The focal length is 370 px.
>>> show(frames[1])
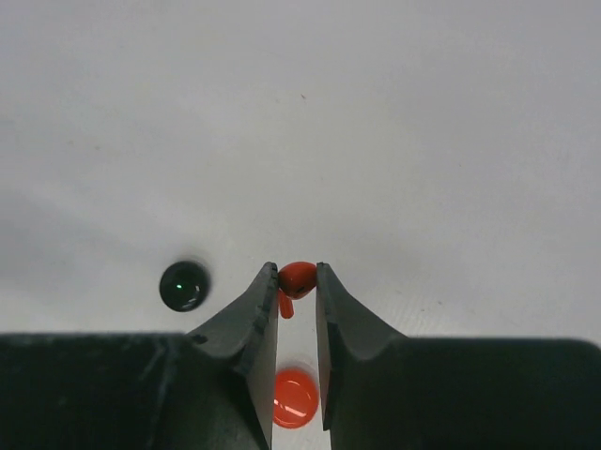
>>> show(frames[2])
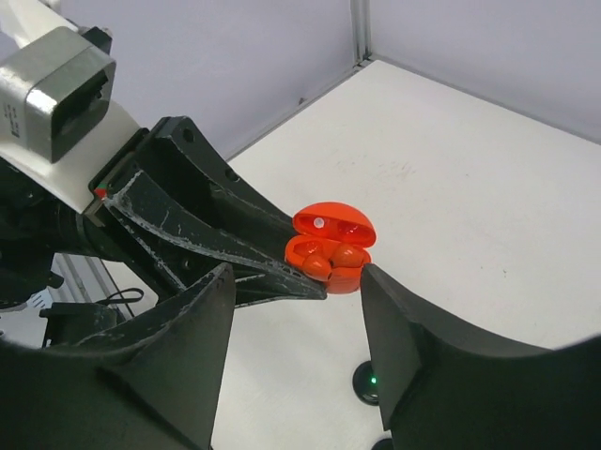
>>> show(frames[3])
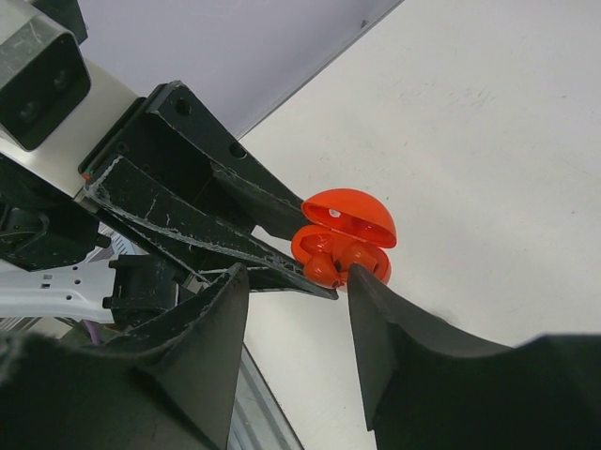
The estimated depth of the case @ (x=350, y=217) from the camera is 16.9 cm.
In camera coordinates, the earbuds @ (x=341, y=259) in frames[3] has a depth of 16.7 cm.
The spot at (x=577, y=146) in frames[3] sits 43.1 cm from the camera.
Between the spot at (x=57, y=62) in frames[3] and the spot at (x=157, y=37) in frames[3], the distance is 50.2 cm.
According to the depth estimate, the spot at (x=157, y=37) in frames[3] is 56.0 cm from the camera.
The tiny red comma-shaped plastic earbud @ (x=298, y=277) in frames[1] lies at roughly 13.9 cm from the camera.
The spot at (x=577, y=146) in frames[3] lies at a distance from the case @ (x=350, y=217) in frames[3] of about 41.2 cm.
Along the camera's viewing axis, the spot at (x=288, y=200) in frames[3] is 18.6 cm out.
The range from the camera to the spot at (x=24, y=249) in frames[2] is 24.7 cm.
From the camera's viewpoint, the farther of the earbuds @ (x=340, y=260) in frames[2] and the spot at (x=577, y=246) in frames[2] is the spot at (x=577, y=246) in frames[2].
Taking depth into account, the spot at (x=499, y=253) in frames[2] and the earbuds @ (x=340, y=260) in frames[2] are 38.5 cm apart.
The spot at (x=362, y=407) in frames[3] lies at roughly 39.5 cm from the camera.
